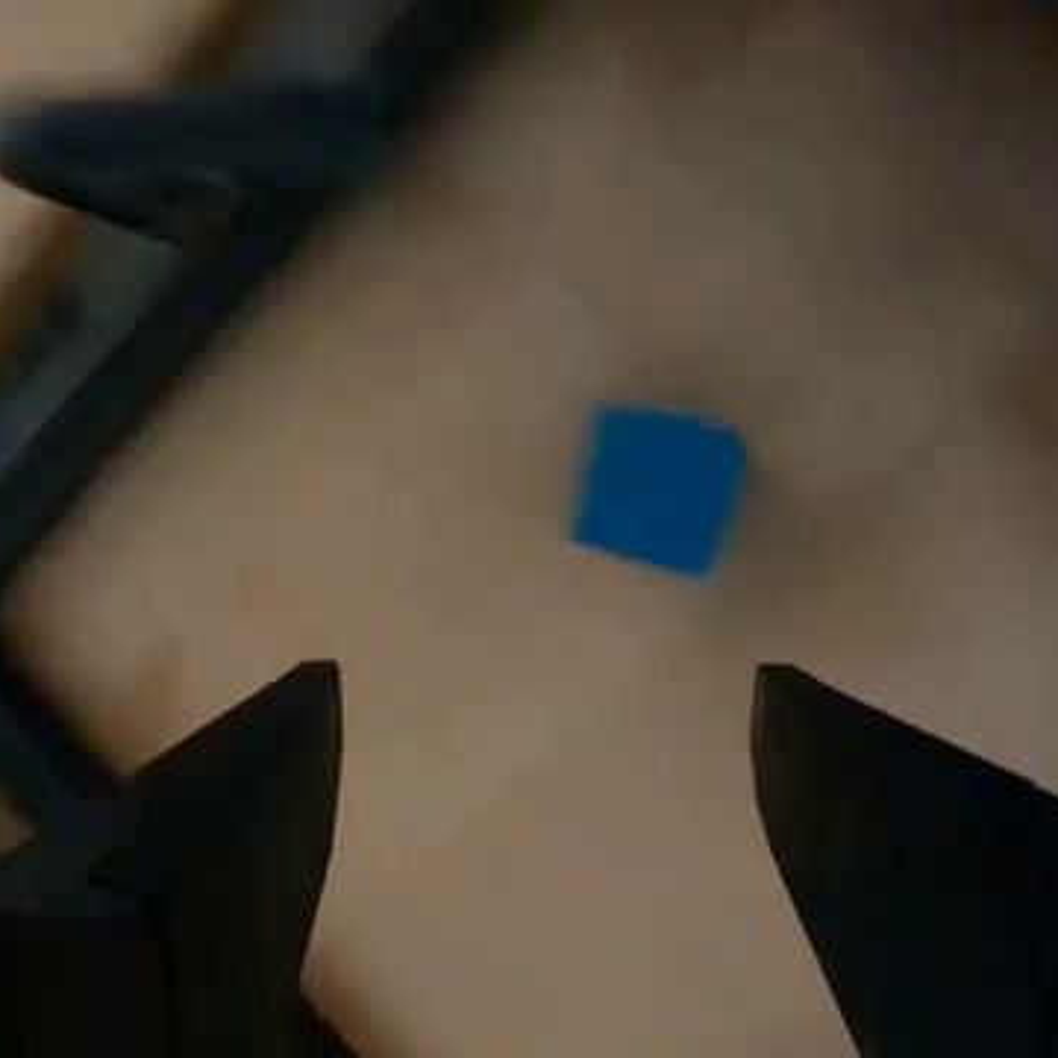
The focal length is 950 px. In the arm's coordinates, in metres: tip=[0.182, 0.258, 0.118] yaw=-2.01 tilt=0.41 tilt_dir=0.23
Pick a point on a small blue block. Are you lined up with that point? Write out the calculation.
Small blue block: pixel (659, 489)
Going straight down, the gripper lands at: (647, 606)
Gap right in the image ≈ 0.004 m
Gap up in the image ≈ 0.026 m
Image right, in the arm's axes = (cos(yaw), sin(yaw)) = (cos(-2.01), sin(-2.01)) = (-0.425, -0.905)
Image up, in the arm's axes = (-sin(yaw), cos(yaw)) = (0.905, -0.425)
Move = gap right × image right + gap up × image up = 0.004 × (-0.425, -0.905) + 0.026 × (0.905, -0.425) = (0.022, -0.015) m
Goal = tip + move = (0.182, 0.258) + (0.022, -0.015) = (0.204, 0.243) m
Length of the move = √(0.022² + (-0.015)²) = 0.027 m
Lined up (within 0.02 m)? 0.027 ≥ 0.02, so no
